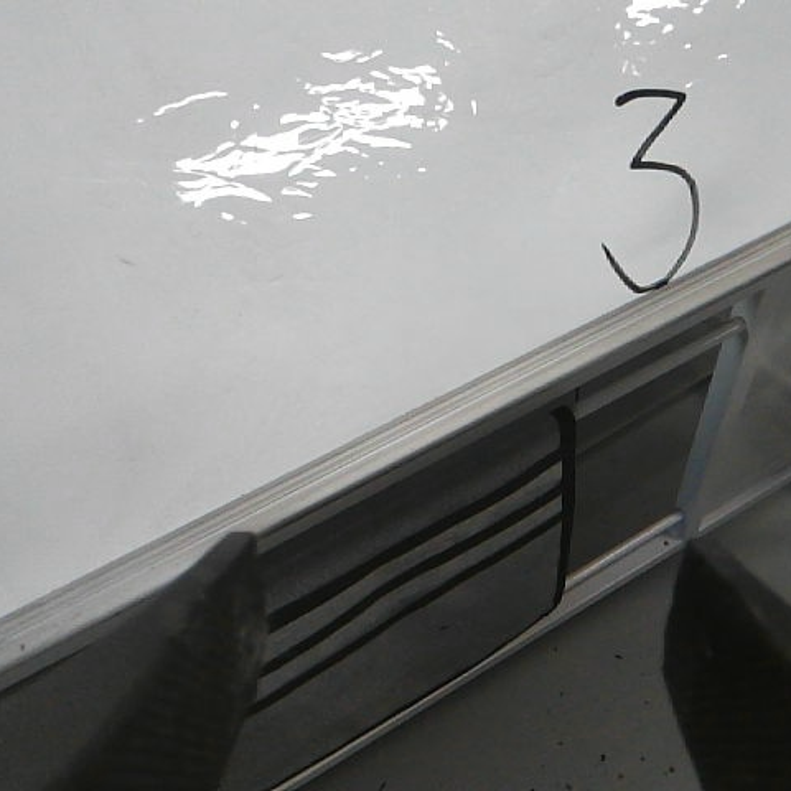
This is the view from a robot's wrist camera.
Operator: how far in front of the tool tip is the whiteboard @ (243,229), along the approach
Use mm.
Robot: 214 mm
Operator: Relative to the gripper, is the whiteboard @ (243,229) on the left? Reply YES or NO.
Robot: YES
